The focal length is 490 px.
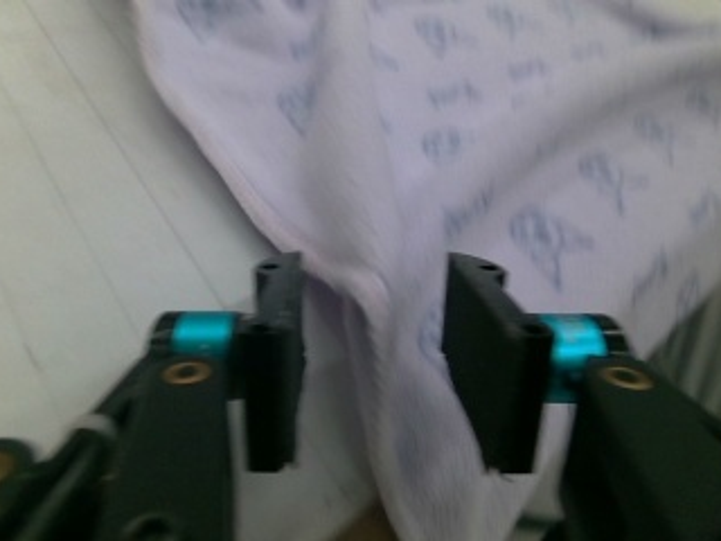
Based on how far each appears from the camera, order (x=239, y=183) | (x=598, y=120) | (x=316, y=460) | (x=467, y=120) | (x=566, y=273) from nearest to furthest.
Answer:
1. (x=316, y=460)
2. (x=239, y=183)
3. (x=566, y=273)
4. (x=467, y=120)
5. (x=598, y=120)

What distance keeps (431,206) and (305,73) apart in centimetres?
6.6

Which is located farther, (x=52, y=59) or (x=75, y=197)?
(x=52, y=59)

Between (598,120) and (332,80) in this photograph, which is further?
(598,120)

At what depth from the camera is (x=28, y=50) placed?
5.79 inches

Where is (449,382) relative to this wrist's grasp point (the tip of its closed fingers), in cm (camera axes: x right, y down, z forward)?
(1.6, 1.6, -1.2)

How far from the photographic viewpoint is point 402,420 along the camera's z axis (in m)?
0.096

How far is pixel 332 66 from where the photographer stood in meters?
0.157

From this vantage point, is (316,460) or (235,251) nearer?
(316,460)

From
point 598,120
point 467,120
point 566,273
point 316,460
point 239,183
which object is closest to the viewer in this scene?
point 316,460

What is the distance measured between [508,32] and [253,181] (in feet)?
0.576

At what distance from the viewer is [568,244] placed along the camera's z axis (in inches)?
6.24

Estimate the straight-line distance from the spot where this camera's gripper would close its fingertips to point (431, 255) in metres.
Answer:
0.023

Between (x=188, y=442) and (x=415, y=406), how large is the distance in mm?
55

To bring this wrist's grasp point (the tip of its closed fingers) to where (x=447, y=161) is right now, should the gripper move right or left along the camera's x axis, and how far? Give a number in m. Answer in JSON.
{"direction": "right", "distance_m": 0.026}

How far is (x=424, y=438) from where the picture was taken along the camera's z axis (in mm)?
95

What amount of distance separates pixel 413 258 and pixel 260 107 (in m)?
0.069

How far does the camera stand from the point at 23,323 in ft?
0.328

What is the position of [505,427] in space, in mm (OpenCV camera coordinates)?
(22, 24, 75)

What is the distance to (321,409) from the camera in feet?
0.331

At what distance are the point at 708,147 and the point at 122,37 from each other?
25.1cm

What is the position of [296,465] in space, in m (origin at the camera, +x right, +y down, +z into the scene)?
(-0.014, 0.041, 0.102)

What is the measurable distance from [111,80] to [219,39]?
38mm

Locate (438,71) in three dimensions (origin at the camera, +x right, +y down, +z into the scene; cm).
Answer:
(3.1, -7.9, 19.7)

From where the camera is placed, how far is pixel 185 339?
0.073 m

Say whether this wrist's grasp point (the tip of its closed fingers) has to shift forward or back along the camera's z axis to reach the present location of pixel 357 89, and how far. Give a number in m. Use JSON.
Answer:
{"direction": "forward", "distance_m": 0.034}

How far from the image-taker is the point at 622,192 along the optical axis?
186 mm
